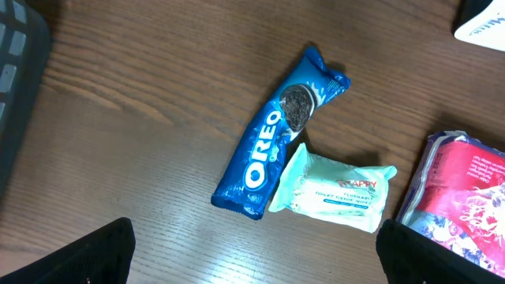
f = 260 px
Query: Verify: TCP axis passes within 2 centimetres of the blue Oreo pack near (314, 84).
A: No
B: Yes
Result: A: No
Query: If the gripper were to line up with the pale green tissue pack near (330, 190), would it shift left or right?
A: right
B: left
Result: A: right
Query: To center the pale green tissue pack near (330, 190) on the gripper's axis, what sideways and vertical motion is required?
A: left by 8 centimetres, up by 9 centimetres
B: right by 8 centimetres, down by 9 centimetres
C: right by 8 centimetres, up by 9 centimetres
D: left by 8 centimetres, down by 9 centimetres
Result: B: right by 8 centimetres, down by 9 centimetres
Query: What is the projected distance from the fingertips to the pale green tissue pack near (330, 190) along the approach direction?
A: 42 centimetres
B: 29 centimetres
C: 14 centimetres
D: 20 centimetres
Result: C: 14 centimetres
